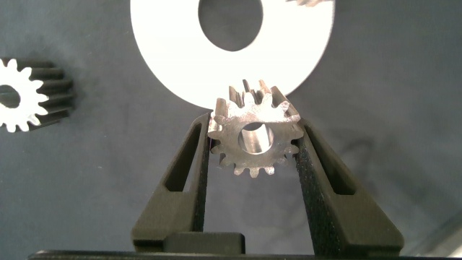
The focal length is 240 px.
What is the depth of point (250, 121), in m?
0.099
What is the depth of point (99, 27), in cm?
17.1
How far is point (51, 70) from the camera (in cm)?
16.7
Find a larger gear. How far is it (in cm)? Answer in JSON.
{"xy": [21, 94], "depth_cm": 15.4}
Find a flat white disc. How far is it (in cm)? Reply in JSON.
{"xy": [173, 65], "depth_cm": 17.2}
